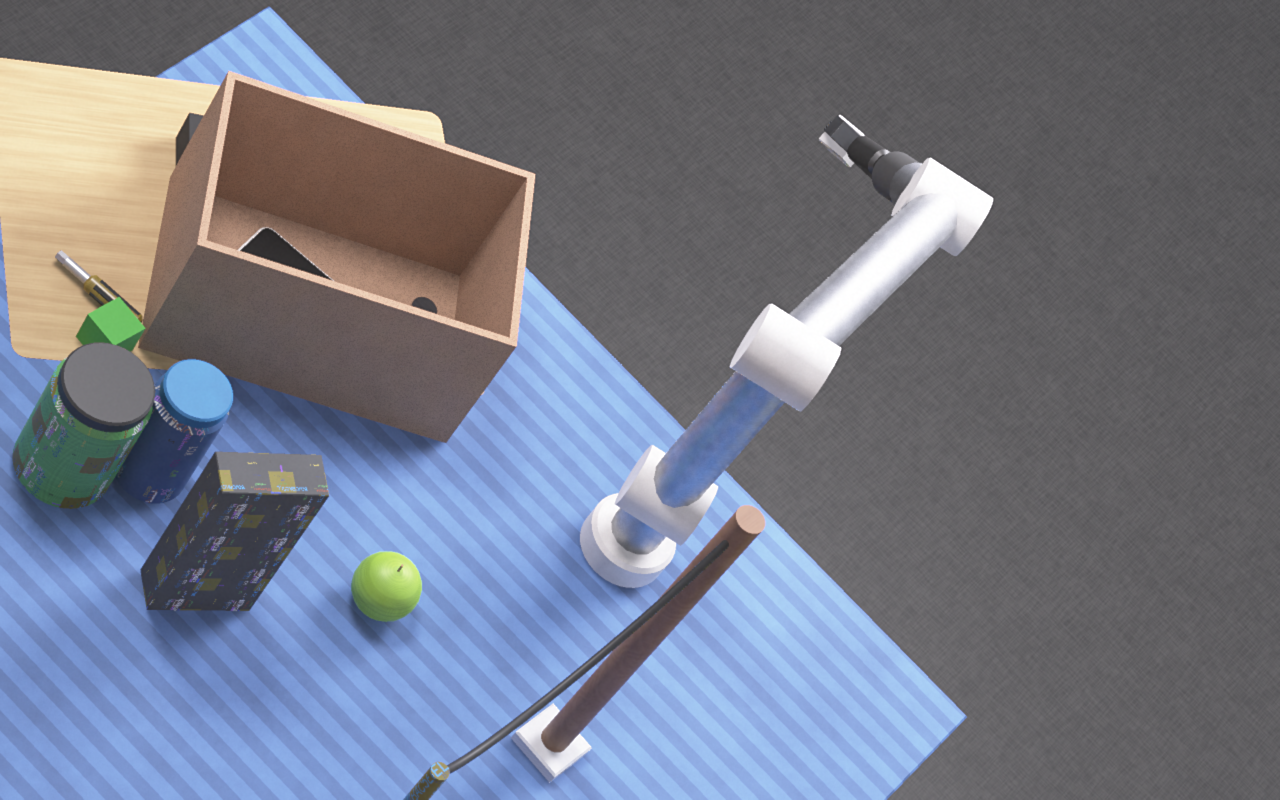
[request] From this vantage point, how far off is the jar near (84, 425)? (Unit: cm) No need to be exact. Just the number.
[reply] 290
[request] Let me know the depth of the block near (111, 326). (Unit: cm) No need to be exact. Just the number.
[reply] 307
[request] I'd like to know which is nearer the camera: the spot at pixel (1106, 460) or the screwdriver near (94, 284).
[reply] screwdriver near (94, 284)
[request] Guess how far the spot at pixel (326, 227) is from the lens. (Unit: cm) No need to be exact. Just the number.
[reply] 327
[request] What's the depth of the spot at pixel (10, 338) in this frame? (Unit: cm) No need to be exact. Just the number.
[reply] 307
[request] Guess how far the spot at pixel (236, 79) is from the lens. (Unit: cm) No need to be exact. Just the number.
[reply] 311
